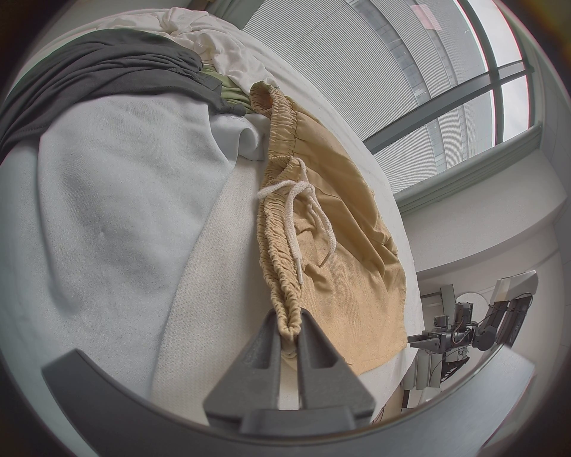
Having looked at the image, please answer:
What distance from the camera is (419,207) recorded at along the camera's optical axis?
5.004 feet

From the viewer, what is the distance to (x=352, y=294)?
194 mm

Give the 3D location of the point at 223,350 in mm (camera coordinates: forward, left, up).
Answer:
(83, 42, -82)

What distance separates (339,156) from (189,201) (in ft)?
0.53

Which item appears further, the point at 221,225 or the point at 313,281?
the point at 313,281

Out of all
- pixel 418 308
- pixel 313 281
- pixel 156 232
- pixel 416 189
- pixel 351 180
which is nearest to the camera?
pixel 156 232

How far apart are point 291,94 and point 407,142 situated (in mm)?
1345

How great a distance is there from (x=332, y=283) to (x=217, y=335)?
5.29 inches

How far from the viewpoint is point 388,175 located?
1.37 metres

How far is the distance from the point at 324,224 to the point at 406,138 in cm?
153.5

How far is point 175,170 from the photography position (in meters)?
0.09

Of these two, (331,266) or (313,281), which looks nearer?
(313,281)

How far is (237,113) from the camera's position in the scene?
13.4cm

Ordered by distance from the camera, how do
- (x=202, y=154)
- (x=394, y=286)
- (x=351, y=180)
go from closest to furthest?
1. (x=202, y=154)
2. (x=351, y=180)
3. (x=394, y=286)

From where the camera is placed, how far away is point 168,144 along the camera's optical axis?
84mm

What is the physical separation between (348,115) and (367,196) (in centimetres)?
125.9

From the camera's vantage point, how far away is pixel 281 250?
0.11 m

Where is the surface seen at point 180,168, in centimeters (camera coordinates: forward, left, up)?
(9.2, 7.4, 4.3)

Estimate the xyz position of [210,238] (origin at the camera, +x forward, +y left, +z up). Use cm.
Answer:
(10.7, 5.5, -0.7)

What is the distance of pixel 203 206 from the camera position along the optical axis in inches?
4.13

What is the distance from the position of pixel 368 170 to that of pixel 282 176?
0.60 metres

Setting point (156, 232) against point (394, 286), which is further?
point (394, 286)

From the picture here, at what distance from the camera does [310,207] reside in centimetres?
16.0
